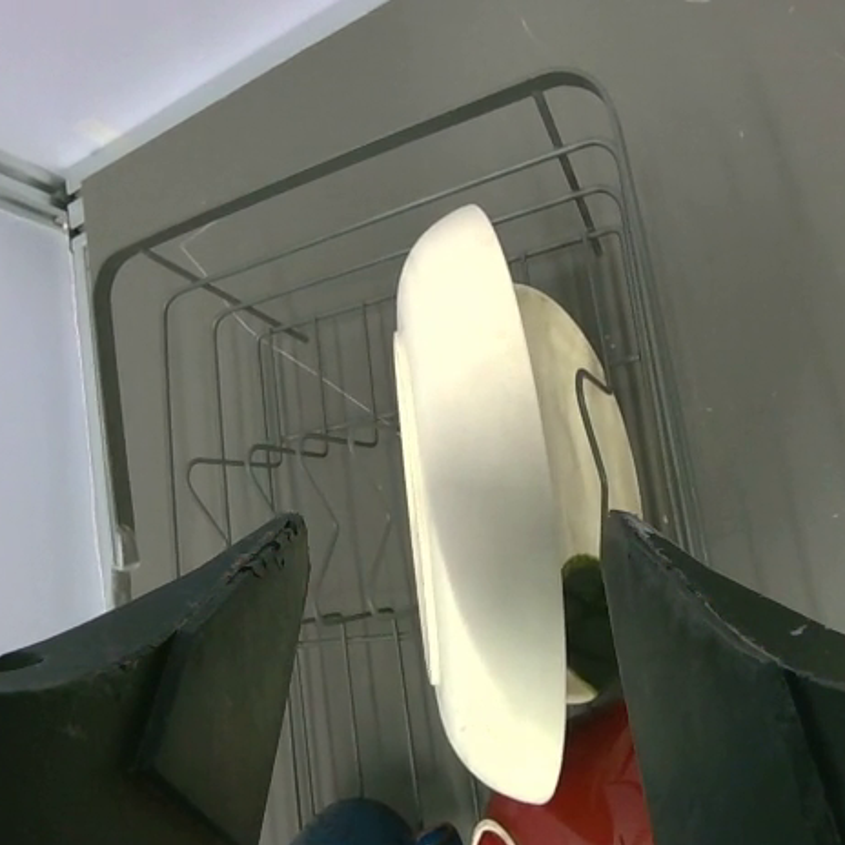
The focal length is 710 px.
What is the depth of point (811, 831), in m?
0.06
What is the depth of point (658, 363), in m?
0.32
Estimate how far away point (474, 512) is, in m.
0.18
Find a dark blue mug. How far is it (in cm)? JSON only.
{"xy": [356, 836], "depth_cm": 30.5}
